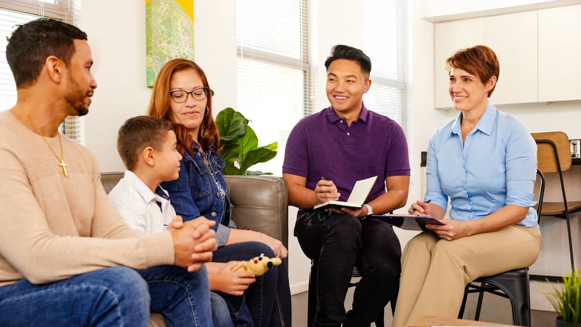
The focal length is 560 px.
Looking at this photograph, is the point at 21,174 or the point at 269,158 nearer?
the point at 21,174

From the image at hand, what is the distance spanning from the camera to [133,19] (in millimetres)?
2682

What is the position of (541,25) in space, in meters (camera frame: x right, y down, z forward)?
(2.28, -1.25, 5.05)

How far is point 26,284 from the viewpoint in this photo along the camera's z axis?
48.6 inches

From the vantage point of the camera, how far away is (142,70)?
274 cm

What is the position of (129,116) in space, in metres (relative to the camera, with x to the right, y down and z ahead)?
(-0.78, -0.23, 2.69)

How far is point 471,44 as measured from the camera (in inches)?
213

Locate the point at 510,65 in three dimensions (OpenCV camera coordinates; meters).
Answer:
(2.06, -0.92, 5.21)

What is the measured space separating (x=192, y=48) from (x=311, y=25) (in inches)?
55.4

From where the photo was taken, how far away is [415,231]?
5492 mm

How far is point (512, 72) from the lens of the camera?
5.20 meters

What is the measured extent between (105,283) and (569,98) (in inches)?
189

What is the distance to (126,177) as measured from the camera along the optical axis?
1742 mm

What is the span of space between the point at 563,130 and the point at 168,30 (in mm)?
3961

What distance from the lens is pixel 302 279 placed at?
3.95 meters

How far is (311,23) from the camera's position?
4.12 m

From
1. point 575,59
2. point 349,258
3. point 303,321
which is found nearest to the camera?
point 349,258

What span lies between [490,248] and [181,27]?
1.83 meters

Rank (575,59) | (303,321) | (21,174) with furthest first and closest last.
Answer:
(575,59) → (303,321) → (21,174)

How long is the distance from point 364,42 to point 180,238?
3.85m

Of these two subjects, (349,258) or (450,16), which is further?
(450,16)

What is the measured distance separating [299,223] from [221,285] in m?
0.70

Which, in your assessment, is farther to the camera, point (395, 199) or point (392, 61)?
point (392, 61)
